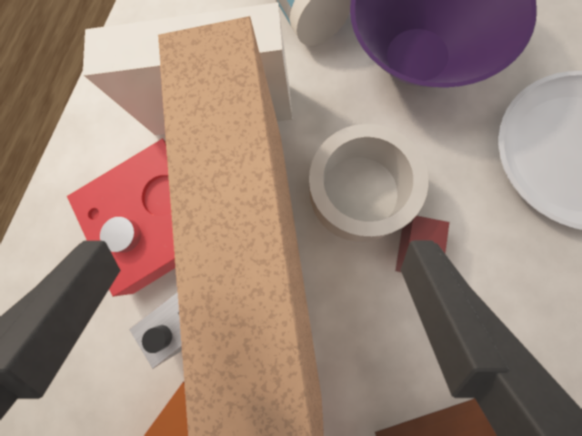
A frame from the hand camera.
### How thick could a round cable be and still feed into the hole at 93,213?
About 12 mm

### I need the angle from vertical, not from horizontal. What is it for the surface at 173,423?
About 90 deg

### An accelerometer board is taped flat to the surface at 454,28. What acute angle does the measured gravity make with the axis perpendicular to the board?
About 53 deg

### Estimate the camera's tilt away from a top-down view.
About 11 deg

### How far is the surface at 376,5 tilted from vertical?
About 36 deg

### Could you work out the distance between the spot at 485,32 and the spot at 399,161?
About 158 mm

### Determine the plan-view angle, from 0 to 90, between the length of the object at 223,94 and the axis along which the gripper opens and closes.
About 81 deg

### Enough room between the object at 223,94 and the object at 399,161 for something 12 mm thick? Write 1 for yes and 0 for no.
1

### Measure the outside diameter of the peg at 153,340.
About 19 mm

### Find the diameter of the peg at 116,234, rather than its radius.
About 32 mm

